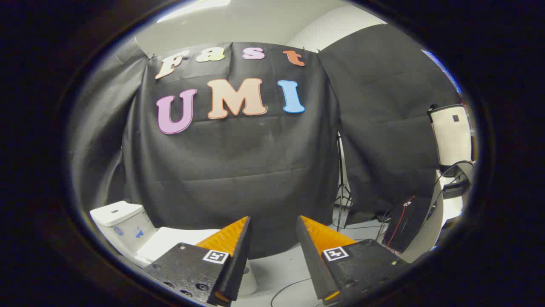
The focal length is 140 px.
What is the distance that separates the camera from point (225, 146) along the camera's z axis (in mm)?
682

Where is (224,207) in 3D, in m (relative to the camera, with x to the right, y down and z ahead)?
(-0.285, 0.322, 0.668)

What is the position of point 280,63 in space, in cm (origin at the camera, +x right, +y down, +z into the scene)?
(3.2, -78.1, 77.8)

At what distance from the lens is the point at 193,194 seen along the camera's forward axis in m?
0.621

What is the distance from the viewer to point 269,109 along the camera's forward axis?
2.487 ft

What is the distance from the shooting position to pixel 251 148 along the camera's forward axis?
2.381 ft

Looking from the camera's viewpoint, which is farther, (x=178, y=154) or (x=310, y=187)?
(x=310, y=187)

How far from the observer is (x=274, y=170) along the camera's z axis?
754mm

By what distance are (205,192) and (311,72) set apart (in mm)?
1208

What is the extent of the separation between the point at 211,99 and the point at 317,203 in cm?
104.4

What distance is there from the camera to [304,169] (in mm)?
804

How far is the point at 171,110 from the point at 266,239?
108.0 cm

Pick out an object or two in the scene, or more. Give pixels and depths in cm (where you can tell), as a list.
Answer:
- closed lid (176, 239)
- tripod (341, 187)
- black booth wall (238, 170): 69.8 cm
- toilet (127, 232)

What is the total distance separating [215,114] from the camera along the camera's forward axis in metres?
0.661

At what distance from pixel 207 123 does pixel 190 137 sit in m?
0.123

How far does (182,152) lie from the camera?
0.611 m
